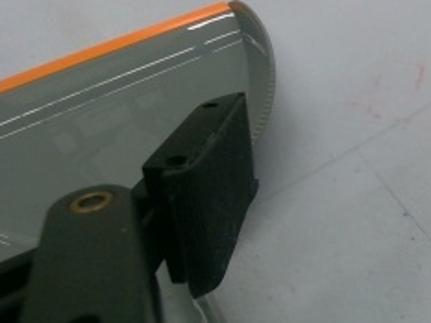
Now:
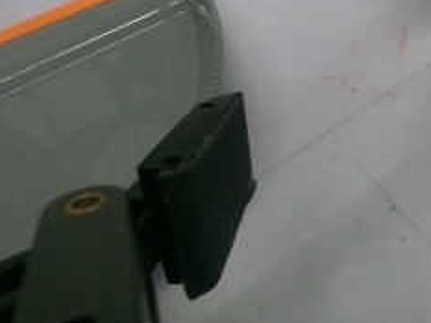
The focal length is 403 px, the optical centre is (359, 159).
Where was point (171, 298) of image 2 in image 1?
hidden
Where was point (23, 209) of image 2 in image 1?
hidden
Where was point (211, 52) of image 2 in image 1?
[261, 77]
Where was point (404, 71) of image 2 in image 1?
[419, 102]
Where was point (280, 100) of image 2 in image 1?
[314, 120]
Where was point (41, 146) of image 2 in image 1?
[115, 145]
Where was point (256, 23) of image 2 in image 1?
[296, 55]
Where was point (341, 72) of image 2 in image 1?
[366, 100]
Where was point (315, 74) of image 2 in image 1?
[344, 100]
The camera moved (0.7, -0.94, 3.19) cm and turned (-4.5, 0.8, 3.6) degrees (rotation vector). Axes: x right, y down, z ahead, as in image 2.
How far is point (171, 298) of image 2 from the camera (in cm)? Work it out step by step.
Same point in image 1: hidden, so can't triangulate
Depth: about 14.0 cm
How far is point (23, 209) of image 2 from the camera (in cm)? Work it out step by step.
Same point in image 1: hidden, so can't triangulate
Depth: about 15.4 cm
